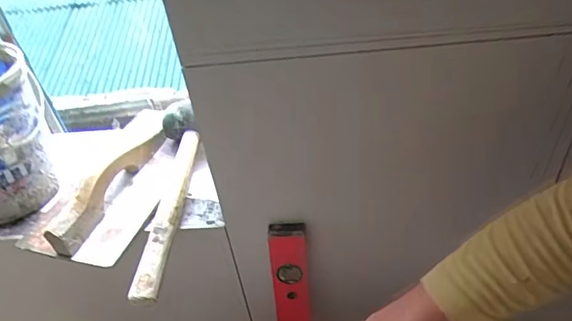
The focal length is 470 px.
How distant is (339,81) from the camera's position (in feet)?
1.596

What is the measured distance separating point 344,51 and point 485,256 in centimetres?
22.6

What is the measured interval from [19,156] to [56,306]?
24.70 inches

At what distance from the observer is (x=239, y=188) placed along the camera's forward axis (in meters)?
0.585

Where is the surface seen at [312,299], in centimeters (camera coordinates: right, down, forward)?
(3.7, 19.8, 66.5)

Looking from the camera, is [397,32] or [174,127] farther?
[174,127]

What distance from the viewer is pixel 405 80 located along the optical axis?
0.489 meters

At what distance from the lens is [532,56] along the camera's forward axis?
464 mm

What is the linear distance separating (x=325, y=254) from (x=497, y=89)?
0.308 m

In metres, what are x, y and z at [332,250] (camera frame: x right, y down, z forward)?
(0.064, 0.125, 0.649)

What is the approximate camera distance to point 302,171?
0.578 m

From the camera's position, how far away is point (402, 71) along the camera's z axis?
47.8cm

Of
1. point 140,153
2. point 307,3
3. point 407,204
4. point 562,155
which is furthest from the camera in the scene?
point 140,153

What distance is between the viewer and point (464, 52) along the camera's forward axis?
0.456 metres

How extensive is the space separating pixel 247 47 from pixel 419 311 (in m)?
0.286

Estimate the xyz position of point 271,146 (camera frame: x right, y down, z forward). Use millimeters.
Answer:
(-17, -16, 557)

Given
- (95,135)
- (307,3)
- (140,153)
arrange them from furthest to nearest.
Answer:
(95,135), (140,153), (307,3)

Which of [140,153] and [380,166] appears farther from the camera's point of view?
[140,153]

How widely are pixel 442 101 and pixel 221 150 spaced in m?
0.254

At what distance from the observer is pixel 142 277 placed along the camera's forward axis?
1.817 feet

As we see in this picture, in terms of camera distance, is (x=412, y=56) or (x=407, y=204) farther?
(x=407, y=204)

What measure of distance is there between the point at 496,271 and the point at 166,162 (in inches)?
19.69

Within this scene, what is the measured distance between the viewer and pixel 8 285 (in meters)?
1.111
